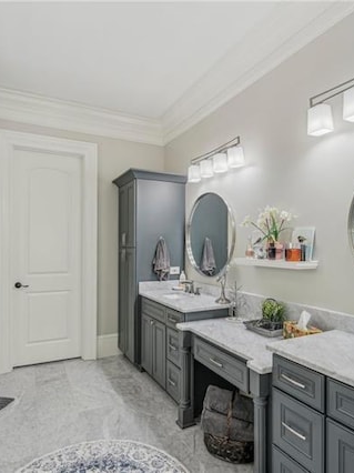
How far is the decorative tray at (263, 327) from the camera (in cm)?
216.8
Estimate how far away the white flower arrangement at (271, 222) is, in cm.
231.4
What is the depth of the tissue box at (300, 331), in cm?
197.6
